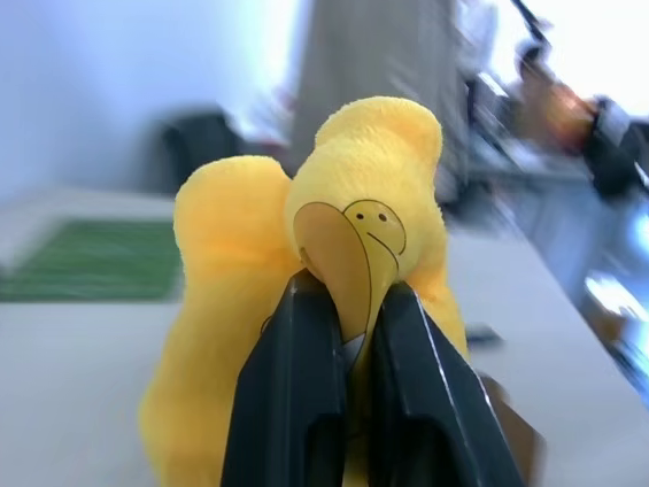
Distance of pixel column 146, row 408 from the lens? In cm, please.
10.0 centimetres.

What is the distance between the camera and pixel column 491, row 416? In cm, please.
6.1 centimetres.

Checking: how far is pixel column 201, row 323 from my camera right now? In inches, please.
4.0 inches.

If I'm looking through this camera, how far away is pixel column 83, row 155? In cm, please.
82.6 centimetres.

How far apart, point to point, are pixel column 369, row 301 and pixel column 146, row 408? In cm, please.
6.2 centimetres.

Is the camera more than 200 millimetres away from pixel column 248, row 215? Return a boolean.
False

